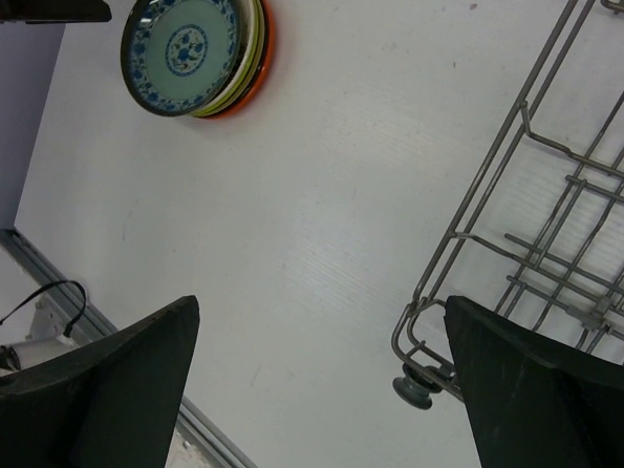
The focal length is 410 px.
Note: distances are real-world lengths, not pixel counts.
point-to-point distance the spot at [289, 155]–the spot at [524, 225]	8.9 inches
distance from camera to the spot at [132, 254]	21.2 inches
the spot at [515, 199] depth (from camera)	12.3 inches
the spot at [132, 254]–the spot at [344, 128] distance	12.9 inches
nearest to cam (the spot at [524, 225]|the spot at [289, 155])	The spot at [524, 225]
greater camera distance (the spot at [65, 145], the spot at [64, 434])	The spot at [65, 145]
the spot at [344, 128] z distance from camera	15.2 inches
